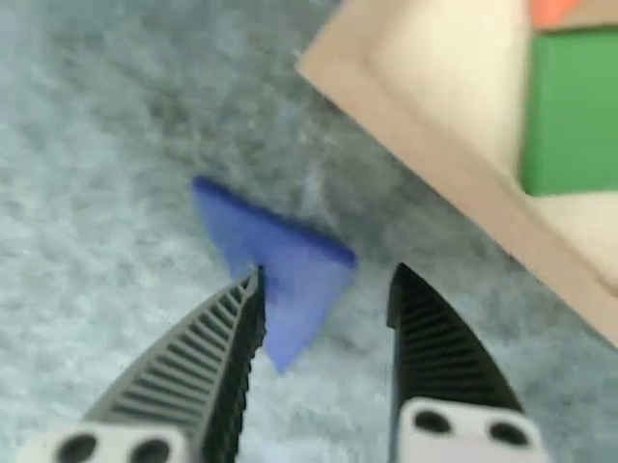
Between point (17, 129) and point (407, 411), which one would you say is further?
point (17, 129)

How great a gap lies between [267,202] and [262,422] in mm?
87

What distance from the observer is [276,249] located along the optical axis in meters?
0.11

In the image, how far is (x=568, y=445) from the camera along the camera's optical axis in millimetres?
161

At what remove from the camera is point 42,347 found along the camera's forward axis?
13.9 centimetres

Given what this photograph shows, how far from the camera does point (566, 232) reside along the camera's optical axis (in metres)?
0.12

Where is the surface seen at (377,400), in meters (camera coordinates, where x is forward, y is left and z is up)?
(0.149, -0.026, -0.059)

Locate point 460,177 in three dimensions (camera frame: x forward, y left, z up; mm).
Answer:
(102, -37, 11)

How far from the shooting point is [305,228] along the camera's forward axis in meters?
0.12

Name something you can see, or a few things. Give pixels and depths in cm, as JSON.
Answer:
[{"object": "blue triangle", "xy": [290, 264], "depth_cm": 11.6}]

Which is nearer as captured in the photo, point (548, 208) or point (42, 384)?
point (548, 208)

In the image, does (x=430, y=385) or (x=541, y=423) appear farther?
(x=541, y=423)

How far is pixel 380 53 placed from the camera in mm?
96

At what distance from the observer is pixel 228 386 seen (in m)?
0.09

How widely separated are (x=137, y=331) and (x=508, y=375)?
11.9 cm

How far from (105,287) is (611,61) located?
13.6cm

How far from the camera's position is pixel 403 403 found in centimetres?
7.9

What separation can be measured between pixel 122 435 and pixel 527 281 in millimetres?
110
